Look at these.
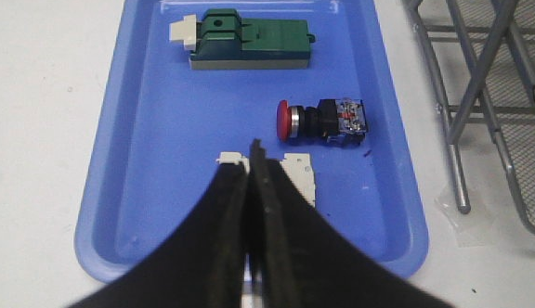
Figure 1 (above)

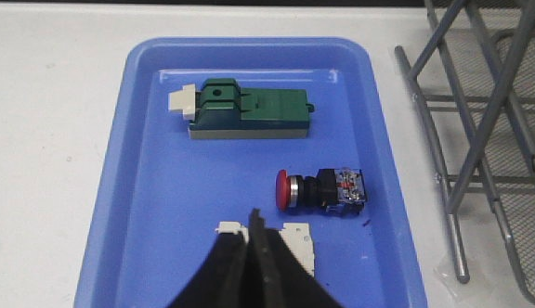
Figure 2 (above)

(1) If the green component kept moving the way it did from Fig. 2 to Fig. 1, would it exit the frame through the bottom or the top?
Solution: the top
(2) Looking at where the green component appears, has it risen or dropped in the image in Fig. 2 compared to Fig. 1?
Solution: dropped
